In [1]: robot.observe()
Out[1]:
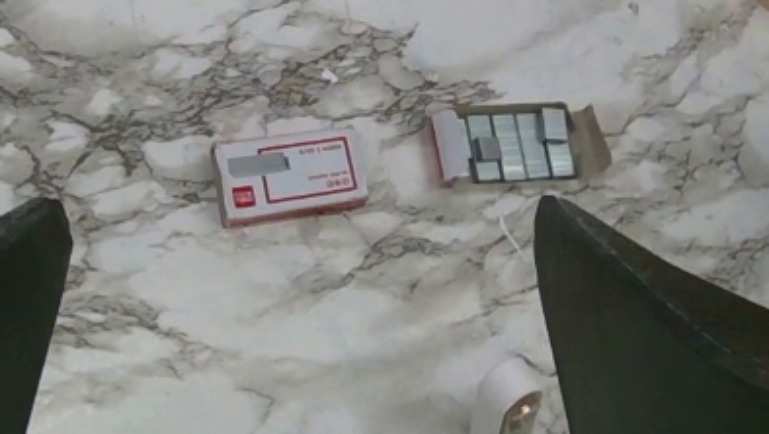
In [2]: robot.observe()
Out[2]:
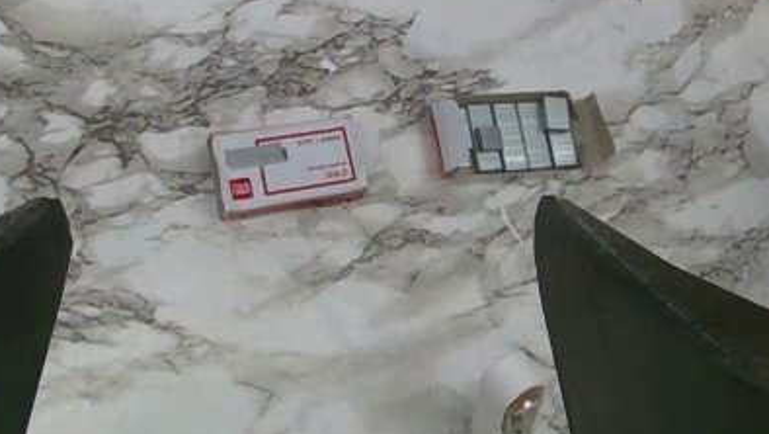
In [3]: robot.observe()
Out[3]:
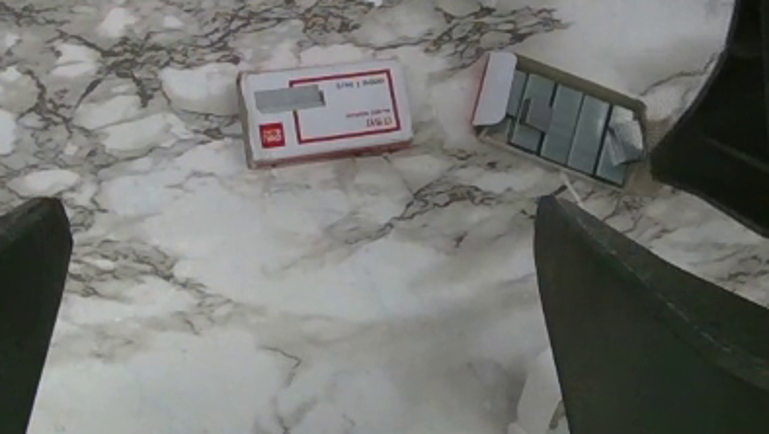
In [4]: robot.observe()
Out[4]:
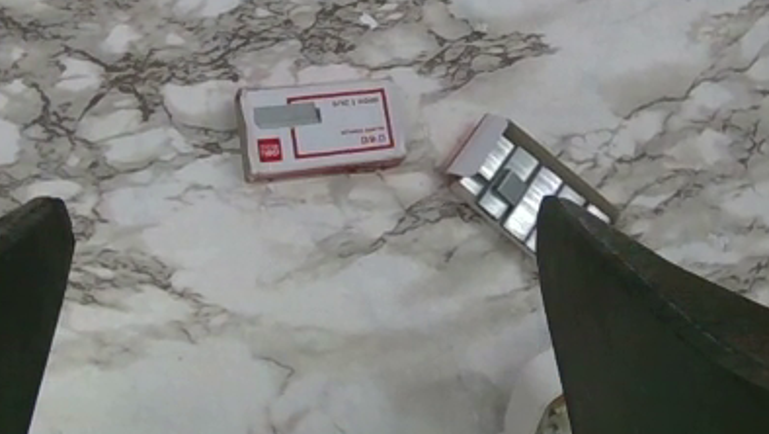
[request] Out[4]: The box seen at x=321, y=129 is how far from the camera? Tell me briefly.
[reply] Its depth is about 358 millimetres.
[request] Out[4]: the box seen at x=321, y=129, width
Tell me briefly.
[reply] I'd say 38 millimetres.
